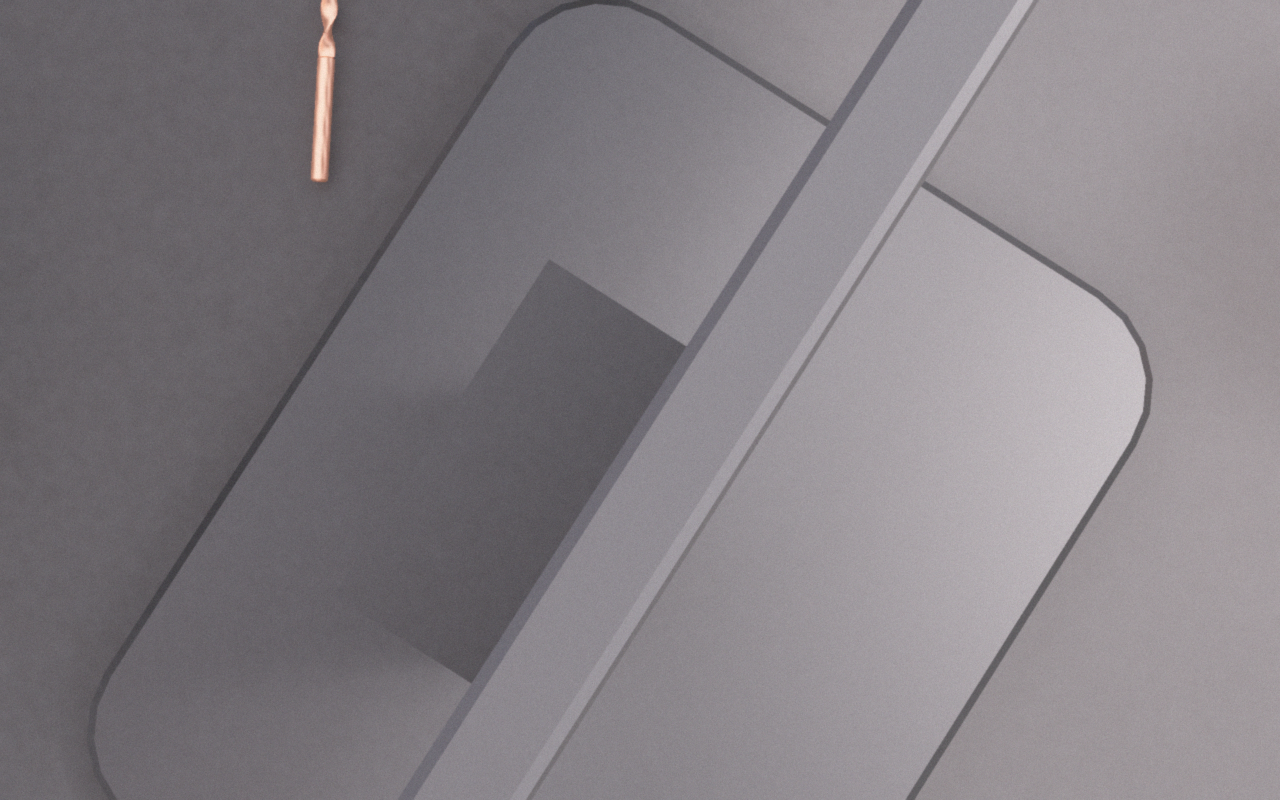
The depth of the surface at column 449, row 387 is 68.9 centimetres.
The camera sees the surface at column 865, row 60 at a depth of 70.4 centimetres.
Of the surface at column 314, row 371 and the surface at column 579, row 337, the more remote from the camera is the surface at column 314, row 371.
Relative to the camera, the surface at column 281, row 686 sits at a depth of 68.5 centimetres.
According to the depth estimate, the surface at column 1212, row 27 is 70.5 centimetres from the camera.
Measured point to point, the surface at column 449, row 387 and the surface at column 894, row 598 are 11.2 centimetres apart.
